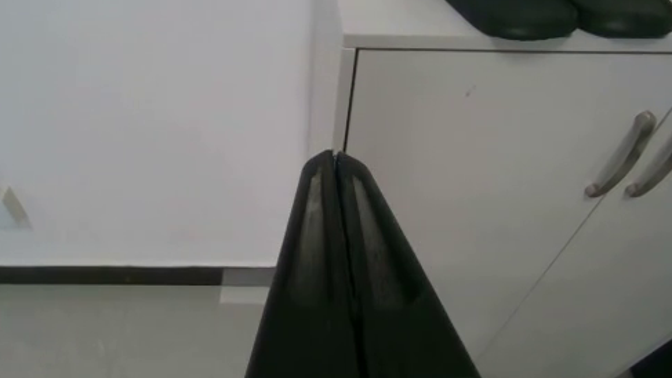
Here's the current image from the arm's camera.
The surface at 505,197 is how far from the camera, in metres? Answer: 0.414 metres or so.
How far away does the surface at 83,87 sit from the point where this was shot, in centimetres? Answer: Maybe 60.4 centimetres.
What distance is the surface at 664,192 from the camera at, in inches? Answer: It's roughly 17.1 inches from the lens.
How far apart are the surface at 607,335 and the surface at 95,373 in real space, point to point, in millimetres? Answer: roughly 873 millimetres
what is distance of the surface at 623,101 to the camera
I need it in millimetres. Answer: Estimated at 346 millimetres.
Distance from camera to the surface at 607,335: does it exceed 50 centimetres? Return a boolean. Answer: True
